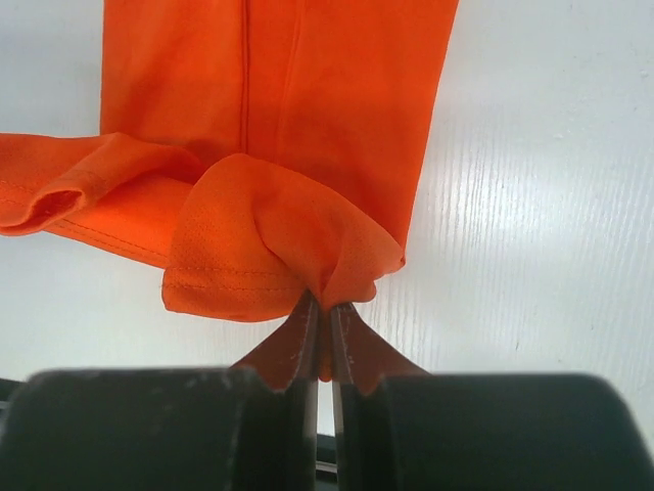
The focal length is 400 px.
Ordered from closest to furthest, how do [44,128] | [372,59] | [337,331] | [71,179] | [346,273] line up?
1. [337,331]
2. [346,273]
3. [71,179]
4. [372,59]
5. [44,128]

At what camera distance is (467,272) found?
280 millimetres

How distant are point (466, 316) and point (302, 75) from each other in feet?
0.668

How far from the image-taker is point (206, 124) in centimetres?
28.5

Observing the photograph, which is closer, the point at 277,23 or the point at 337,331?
the point at 337,331

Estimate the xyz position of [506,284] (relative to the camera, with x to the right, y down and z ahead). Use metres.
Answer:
(0.126, 0.024, 0.276)

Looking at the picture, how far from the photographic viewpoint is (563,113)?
0.790 feet

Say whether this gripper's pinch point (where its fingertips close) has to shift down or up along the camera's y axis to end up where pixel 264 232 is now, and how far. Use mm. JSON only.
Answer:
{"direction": "up", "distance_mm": 25}

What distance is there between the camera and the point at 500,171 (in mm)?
257

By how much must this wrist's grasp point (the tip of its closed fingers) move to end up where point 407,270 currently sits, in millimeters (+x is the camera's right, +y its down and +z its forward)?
(60, -4, 136)

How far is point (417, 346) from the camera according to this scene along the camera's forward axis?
294 millimetres

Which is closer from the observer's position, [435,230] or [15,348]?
[435,230]

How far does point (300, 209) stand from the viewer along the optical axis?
0.161 metres

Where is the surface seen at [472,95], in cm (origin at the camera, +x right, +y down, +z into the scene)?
(9.3, -9.8, 24.9)

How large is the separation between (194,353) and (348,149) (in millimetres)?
202

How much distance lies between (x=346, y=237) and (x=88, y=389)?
0.118 metres

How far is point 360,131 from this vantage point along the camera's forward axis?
0.269 m

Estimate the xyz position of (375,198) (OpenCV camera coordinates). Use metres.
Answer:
(0.034, -0.035, 0.270)

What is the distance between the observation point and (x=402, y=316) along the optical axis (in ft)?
0.960

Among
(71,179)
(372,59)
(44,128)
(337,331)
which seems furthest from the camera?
(44,128)

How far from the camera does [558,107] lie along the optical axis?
241 mm

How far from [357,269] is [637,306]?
0.229 meters

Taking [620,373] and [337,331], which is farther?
[620,373]

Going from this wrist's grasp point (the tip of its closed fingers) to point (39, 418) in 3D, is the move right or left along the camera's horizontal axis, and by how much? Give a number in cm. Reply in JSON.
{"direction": "left", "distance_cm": 2.1}

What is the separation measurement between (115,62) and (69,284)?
181mm

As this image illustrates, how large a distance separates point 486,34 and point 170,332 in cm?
31.2

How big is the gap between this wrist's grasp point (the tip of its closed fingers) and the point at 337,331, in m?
0.050
